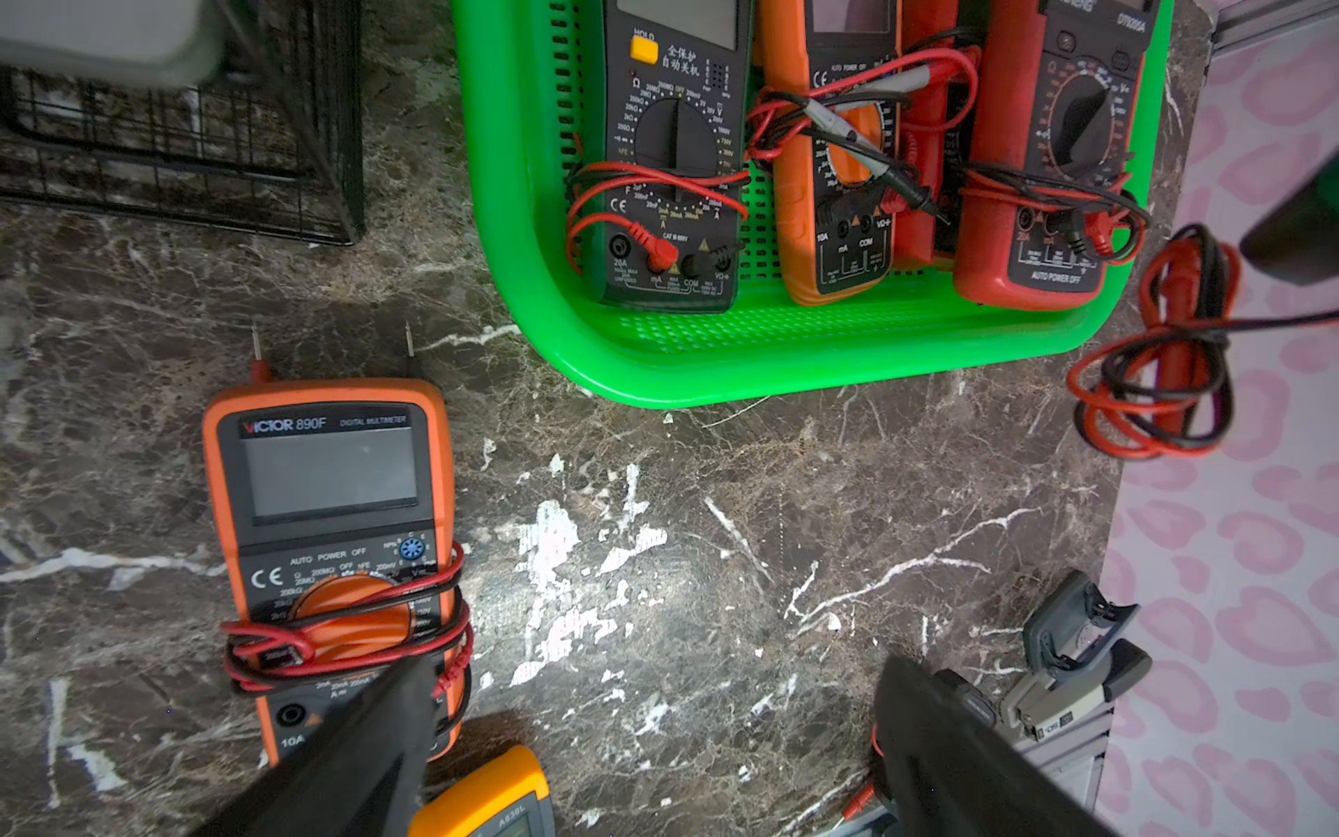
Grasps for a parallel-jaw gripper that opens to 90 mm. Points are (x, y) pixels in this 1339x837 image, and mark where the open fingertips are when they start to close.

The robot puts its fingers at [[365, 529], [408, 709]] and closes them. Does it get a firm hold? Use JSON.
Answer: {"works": true}

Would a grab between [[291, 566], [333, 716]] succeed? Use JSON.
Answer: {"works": true}

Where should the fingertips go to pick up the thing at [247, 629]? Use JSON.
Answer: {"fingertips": [[328, 549], [344, 718]]}

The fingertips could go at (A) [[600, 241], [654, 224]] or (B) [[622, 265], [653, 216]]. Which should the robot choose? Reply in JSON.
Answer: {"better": "B", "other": "slips"}

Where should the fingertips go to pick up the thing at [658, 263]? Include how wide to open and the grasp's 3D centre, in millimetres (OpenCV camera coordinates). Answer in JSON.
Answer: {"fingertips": [[617, 267], [654, 209]], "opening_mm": 31, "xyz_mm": [-8, -77, 215]}

